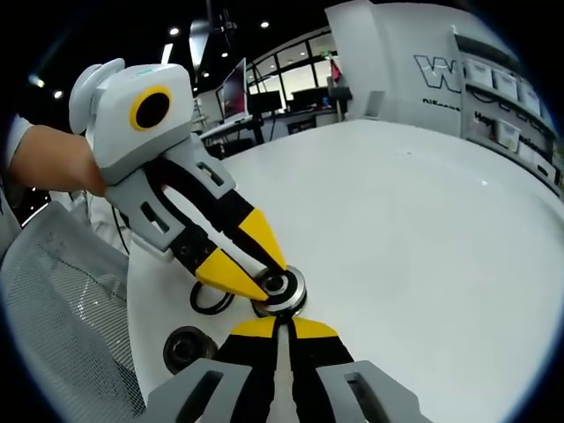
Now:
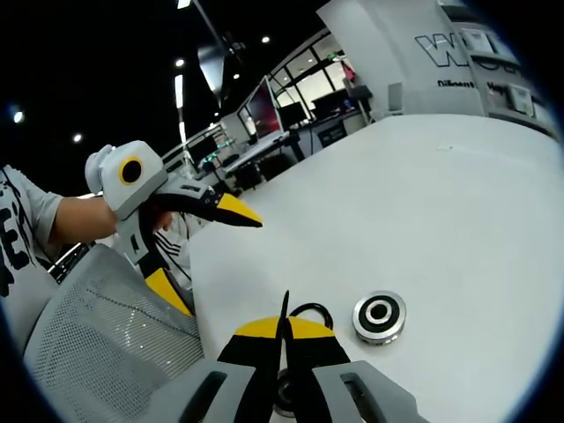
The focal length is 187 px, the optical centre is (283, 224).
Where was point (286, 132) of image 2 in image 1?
[250, 116]
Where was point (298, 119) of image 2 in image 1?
[273, 107]
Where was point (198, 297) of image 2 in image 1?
[134, 260]
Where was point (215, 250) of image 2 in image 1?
hidden
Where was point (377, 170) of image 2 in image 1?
[324, 162]
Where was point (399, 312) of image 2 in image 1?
[293, 289]
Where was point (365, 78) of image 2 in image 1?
[350, 81]
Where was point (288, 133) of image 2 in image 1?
[251, 117]
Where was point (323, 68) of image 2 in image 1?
[312, 63]
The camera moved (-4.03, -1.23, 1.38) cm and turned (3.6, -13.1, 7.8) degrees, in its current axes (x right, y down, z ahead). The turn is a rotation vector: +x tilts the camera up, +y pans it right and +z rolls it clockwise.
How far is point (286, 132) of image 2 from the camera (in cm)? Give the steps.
In image 1: (250, 116)
Lens distortion: too large to triangulate
Estimated depth ≈ 59.2 cm
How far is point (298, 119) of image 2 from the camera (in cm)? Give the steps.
In image 1: (273, 107)
Lens distortion: too large to triangulate
Estimated depth ≈ 222.9 cm
